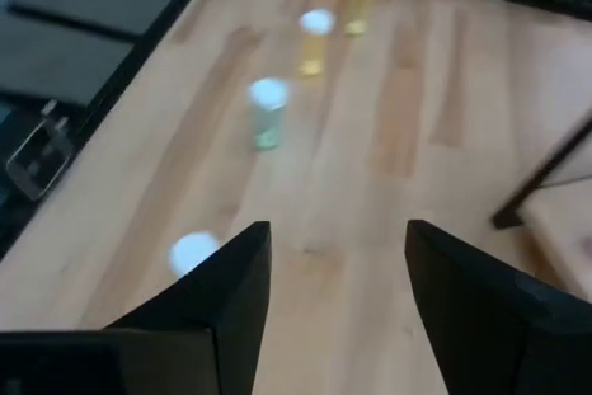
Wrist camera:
lateral/vertical alignment correction for the white cap located at column 269, row 92
Answer: Left: 4 cm, up: 0 cm
How deep is the white cap located at column 269, row 92 relative to the fingertips, in the gripper's pointing direction?
Answer: 22 cm
